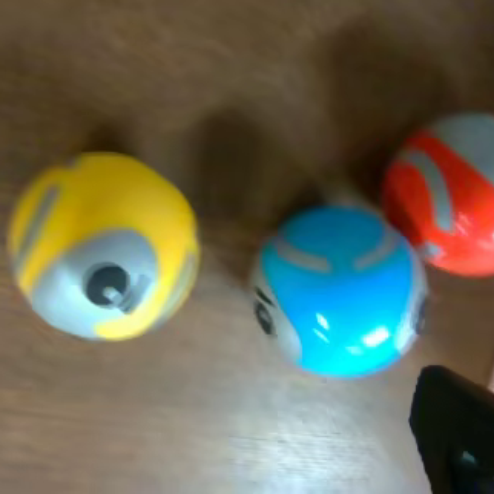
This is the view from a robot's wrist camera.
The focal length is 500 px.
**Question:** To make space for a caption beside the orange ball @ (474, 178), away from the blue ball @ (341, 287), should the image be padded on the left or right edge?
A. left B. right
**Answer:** B

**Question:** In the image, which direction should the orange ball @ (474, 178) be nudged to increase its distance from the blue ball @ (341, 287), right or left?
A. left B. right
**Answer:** B

